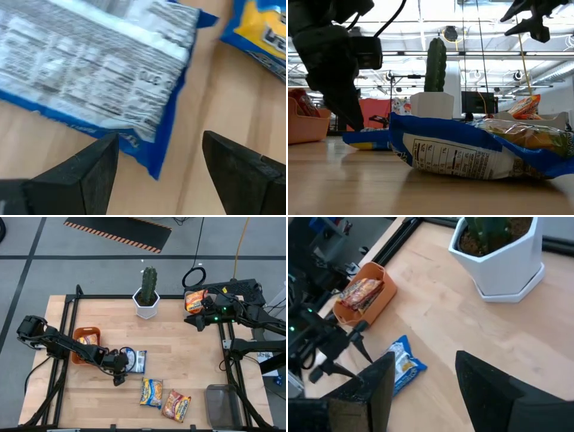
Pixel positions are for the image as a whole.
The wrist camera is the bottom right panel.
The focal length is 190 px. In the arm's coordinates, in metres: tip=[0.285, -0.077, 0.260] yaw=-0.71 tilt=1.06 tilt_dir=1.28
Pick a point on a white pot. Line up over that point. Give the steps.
White pot: at (501, 258)
Where the gripper would land: (518, 414)
Error right in the image ≈ 0.053 m (measured in the arm's xy plane; from this camera angle, the point appears left of the landing spot)
Error up in the image ≈ 0.191 m
Image right, in the arm's axes = (cos(yaw), sin(yaw)) = (cos(-0.71), sin(-0.71)) = (0.758, -0.652)
Image up, in the arm's axes = (-sin(yaw), cos(yaw)) = (0.652, 0.758)
Move = error right × image right + error up × image up = 0.053 × (0.758, -0.652) + 0.191 × (0.652, 0.758) = (0.165, 0.110) m
Goal = tip + move = (0.285, -0.077) + (0.165, 0.110) = (0.450, 0.033) m
Length of the move = √(0.165² + 0.110²) = 0.198 m
Lined up before the move (within 0.02 m)? 0.198 ≥ 0.02, so no
